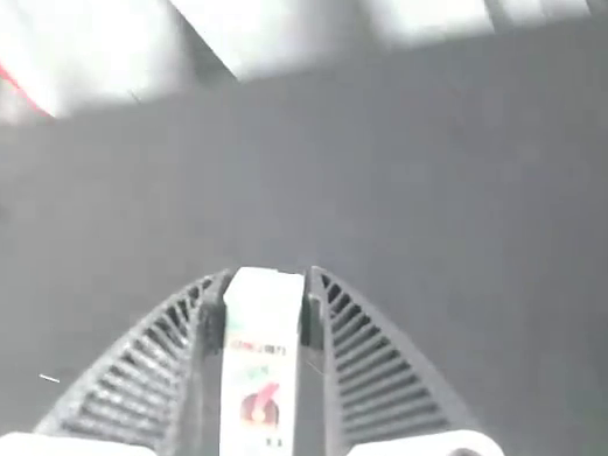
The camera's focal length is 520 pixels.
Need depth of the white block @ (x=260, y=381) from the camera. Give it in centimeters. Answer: 12.6
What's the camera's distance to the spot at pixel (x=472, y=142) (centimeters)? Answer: 35.3
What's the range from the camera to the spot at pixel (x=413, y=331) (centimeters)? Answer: 31.8
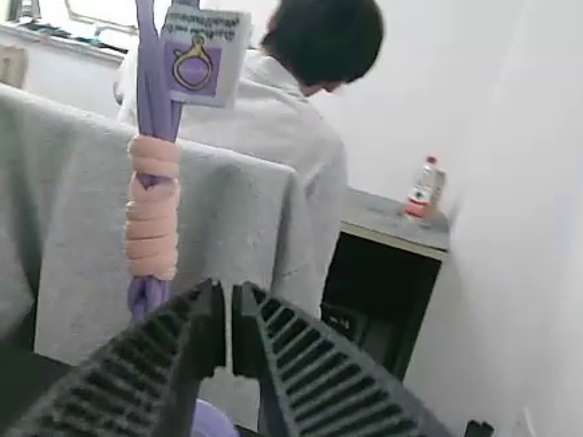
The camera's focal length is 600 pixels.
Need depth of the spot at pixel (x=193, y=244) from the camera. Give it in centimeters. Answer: 71.2
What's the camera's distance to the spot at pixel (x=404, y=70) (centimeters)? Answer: 208.5
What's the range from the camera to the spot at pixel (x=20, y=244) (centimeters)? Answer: 74.8
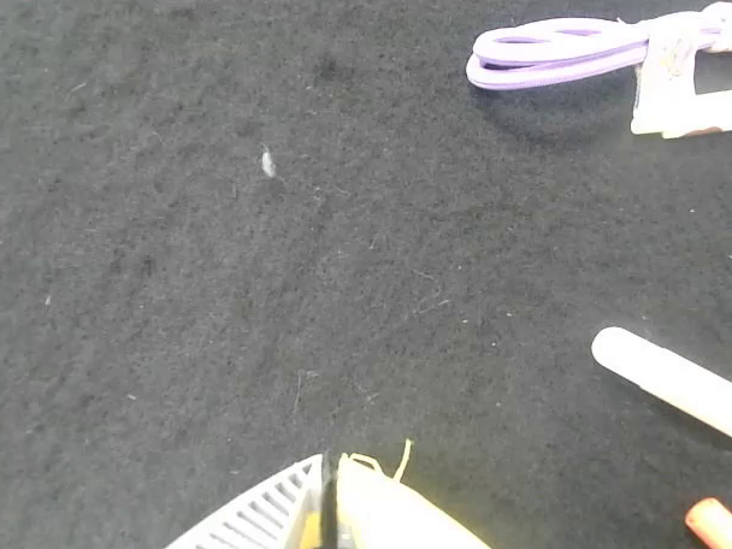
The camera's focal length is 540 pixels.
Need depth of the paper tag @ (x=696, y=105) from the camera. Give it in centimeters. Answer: 19.2
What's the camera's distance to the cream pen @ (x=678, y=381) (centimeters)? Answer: 15.3
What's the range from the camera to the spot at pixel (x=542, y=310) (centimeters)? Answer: 17.3
